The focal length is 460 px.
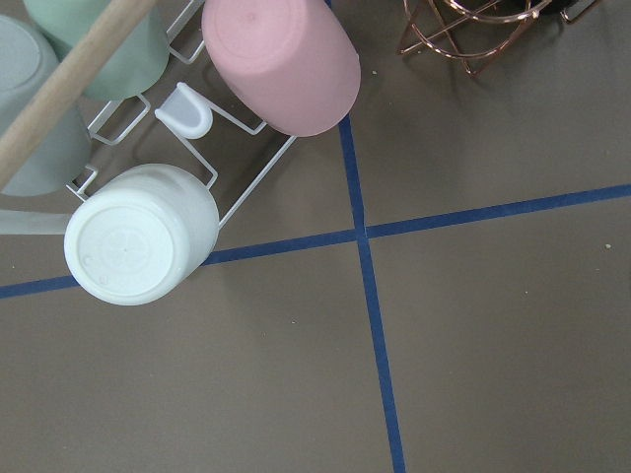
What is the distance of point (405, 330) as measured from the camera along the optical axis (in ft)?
1.24

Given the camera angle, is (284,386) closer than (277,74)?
No

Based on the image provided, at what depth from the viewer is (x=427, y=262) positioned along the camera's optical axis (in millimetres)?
376

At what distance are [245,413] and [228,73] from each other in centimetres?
27.8

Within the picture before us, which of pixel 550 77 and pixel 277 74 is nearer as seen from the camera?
pixel 277 74

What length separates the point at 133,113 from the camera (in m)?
0.38

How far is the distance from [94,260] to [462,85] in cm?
30.3

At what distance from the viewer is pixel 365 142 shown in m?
0.37

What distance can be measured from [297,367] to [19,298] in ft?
0.79

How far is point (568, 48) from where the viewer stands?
36.8 cm

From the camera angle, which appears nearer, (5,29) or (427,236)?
(5,29)

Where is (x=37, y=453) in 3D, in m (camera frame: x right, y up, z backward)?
(-0.237, -0.183, -0.388)

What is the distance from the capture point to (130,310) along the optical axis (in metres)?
0.38

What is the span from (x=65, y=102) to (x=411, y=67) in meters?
0.26

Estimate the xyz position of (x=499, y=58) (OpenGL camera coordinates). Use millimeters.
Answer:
(148, 146, -369)

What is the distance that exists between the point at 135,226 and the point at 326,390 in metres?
0.23

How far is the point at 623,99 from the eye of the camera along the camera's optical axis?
14.53 inches

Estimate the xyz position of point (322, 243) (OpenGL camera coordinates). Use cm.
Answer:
(0.6, -0.4, -37.7)

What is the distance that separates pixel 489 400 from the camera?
1.245 feet

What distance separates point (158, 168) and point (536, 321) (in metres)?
0.31

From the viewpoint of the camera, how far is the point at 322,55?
23.5cm
